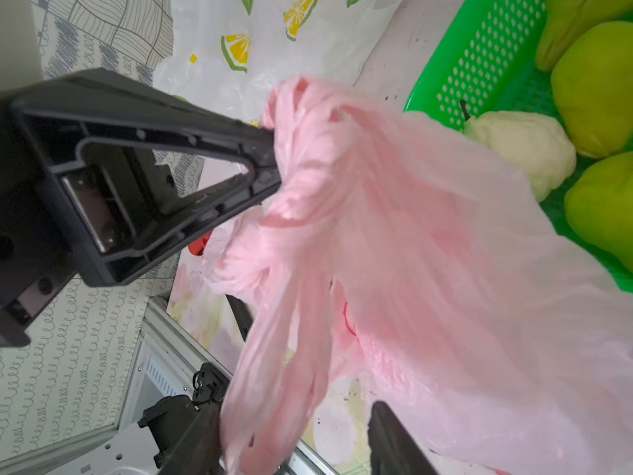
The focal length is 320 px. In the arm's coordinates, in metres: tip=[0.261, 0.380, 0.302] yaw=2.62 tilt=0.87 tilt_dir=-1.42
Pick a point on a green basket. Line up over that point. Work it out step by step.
Green basket: pixel (480, 69)
Spot straight below the gripper: (292, 421)
Offset right in the picture ~ 0.043 m
Offset up in the picture ~ 0.224 m
Picture right, in the arm's axes = (cos(yaw), sin(yaw)) = (cos(2.62), sin(2.62)) = (-0.867, 0.498)
Picture up, in the arm's axes = (-sin(yaw), cos(yaw)) = (-0.498, -0.867)
Move = offset right * picture right + offset up * picture up = 0.043 * (-0.867, 0.498) + 0.224 * (-0.498, -0.867) = (-0.149, -0.173) m
Goal = tip + move = (0.261, 0.380) + (-0.149, -0.173) = (0.112, 0.207) m
Distance to move = sqrt((-0.149)**2 + (-0.173)**2) = 0.228 m
Lined up already (within 0.02 m)? 0.228 >= 0.02, so no
